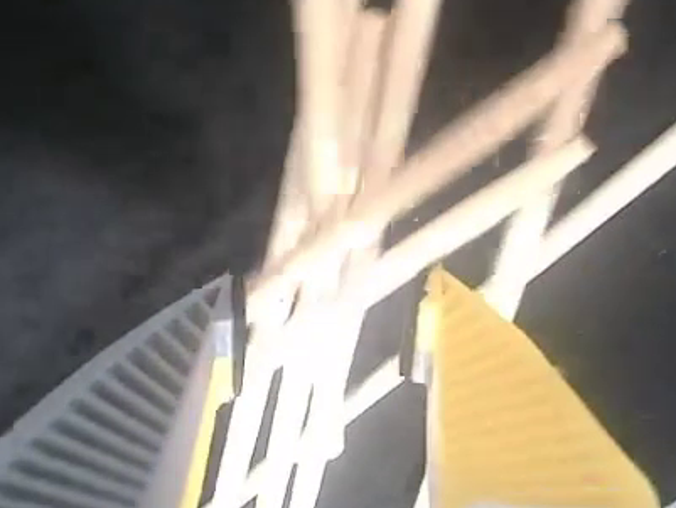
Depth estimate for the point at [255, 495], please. ~19.7 cm
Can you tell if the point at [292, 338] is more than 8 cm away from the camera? yes
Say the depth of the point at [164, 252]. ~14.2 cm
